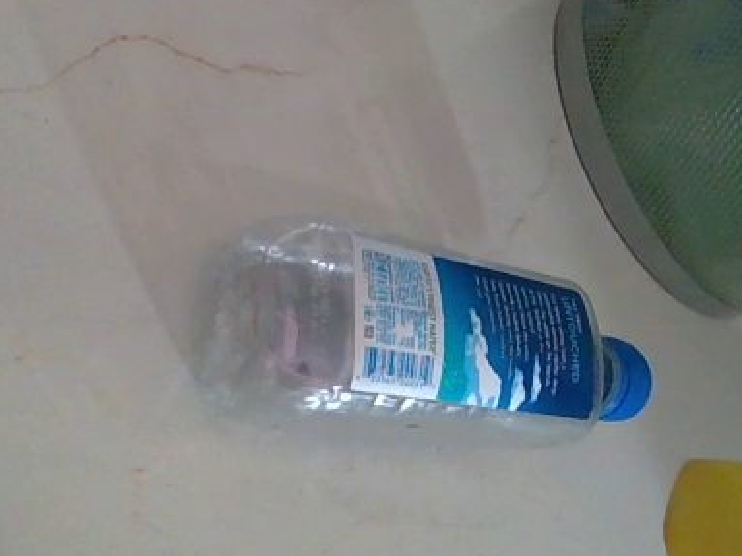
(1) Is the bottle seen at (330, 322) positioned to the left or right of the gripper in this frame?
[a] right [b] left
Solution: a
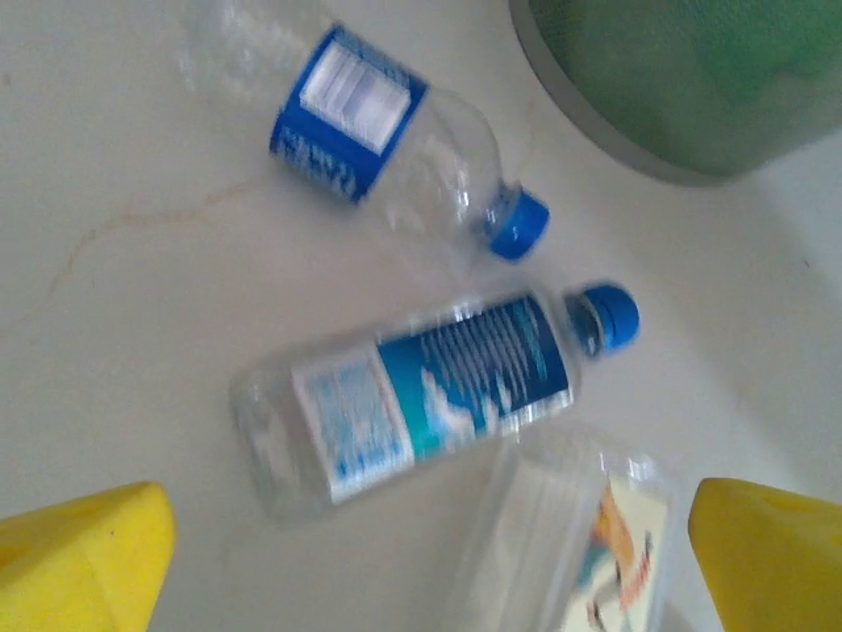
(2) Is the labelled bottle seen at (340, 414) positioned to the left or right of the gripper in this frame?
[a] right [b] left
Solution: b
